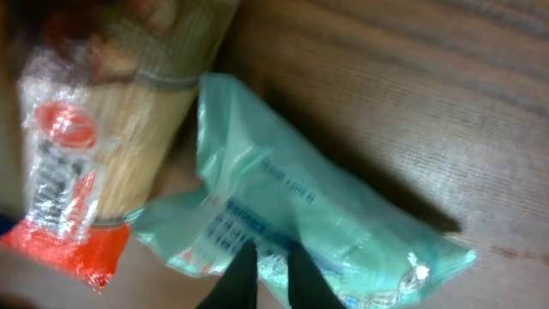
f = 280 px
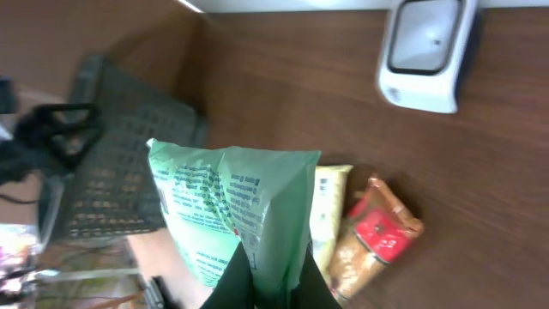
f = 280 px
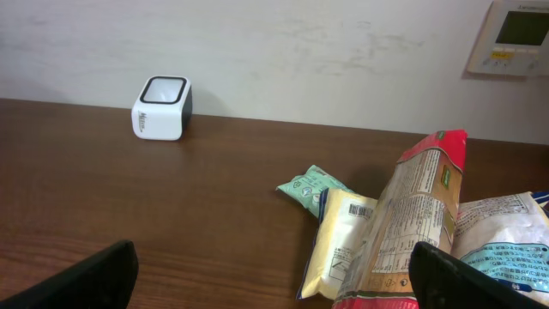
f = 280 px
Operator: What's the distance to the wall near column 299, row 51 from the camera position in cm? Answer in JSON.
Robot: {"value_cm": 55.7}
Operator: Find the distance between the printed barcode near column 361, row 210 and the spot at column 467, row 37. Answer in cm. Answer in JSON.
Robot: {"value_cm": 44.7}
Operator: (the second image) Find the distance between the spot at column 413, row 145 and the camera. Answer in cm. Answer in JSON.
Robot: {"value_cm": 37.2}
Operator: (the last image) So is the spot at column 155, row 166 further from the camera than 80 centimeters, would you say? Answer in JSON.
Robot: {"value": false}
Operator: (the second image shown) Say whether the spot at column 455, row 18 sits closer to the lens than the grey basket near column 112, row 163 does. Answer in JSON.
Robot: {"value": true}
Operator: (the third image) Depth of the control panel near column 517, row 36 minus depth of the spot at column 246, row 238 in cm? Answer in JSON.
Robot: {"value_cm": 18.2}
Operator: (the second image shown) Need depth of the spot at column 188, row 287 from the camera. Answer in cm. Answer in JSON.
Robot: {"value_cm": 64.6}
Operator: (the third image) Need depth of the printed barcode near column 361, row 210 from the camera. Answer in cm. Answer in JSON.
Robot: {"value_cm": 30.2}
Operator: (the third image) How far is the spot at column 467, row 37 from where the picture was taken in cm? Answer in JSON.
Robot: {"value_cm": 52.0}
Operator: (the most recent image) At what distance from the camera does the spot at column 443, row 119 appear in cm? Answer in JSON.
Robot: {"value_cm": 60.3}
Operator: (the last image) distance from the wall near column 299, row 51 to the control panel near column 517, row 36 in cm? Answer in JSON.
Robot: {"value_cm": 40.0}
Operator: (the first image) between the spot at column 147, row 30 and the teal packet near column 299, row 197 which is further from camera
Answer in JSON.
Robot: {"value": "teal packet near column 299, row 197"}
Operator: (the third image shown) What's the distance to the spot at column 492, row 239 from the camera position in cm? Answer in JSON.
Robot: {"value_cm": 21.1}
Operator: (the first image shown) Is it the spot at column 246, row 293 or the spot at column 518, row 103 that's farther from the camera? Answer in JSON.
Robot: {"value": "spot at column 518, row 103"}
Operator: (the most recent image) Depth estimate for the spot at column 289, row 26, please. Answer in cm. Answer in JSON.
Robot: {"value_cm": 53.5}
